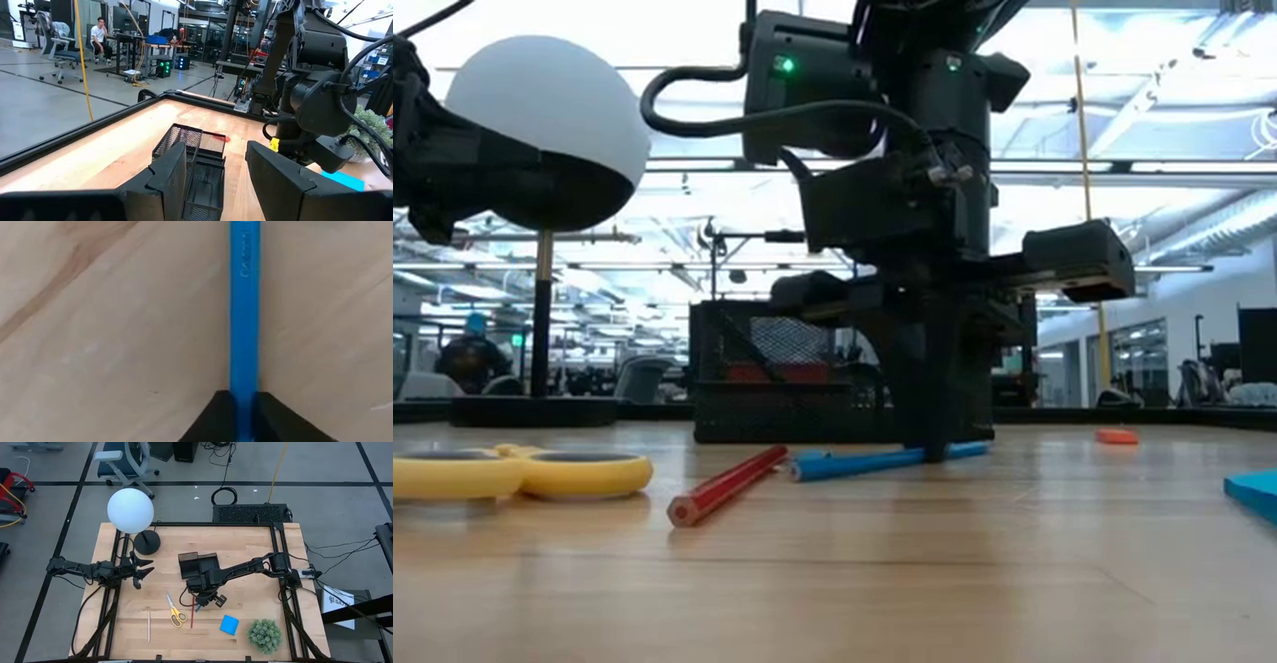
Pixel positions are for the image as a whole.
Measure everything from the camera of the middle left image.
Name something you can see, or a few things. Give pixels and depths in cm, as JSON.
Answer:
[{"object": "blue pencil", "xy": [245, 235], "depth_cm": 9.6}]

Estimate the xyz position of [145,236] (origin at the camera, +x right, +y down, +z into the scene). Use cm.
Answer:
(-1.3, -2.5, 10.2)

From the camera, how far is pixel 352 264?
0.101 metres

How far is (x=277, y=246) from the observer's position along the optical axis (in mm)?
101

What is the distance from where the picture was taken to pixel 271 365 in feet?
0.352

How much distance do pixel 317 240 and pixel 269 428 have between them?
0.169 feet

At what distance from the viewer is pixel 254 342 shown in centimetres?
10.1

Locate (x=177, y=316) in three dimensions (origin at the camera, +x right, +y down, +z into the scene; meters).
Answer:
(-0.005, -0.004, 0.106)

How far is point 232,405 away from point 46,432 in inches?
2.31

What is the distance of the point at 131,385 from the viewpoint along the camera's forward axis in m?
0.110

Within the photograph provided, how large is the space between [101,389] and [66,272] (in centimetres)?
3.5

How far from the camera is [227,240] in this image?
101mm

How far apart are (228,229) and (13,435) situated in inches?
3.46

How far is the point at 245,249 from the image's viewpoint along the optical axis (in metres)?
0.097

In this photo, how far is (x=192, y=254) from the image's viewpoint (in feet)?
0.335
